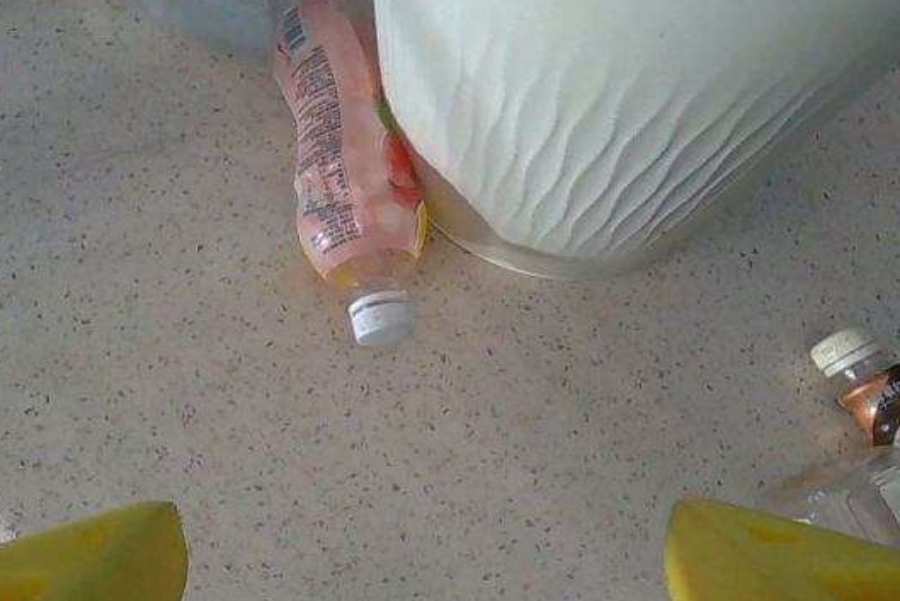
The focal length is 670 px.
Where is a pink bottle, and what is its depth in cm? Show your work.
Position in the image: (361, 203)
Edges: (295, 180), (406, 158)
Apparent span = sqrt((406 - 295)**2 + (180 - 158)**2) = 113 px
Physical span ~ 6.0 cm
Distance from the camera = focal length * physical span / apparent span = 670 * 6.0 / 113 = 35.6 cm
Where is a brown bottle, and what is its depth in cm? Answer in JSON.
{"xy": [894, 411], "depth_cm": 33.9}
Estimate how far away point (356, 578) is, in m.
0.328
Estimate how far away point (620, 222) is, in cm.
30.9
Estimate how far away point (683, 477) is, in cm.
35.6
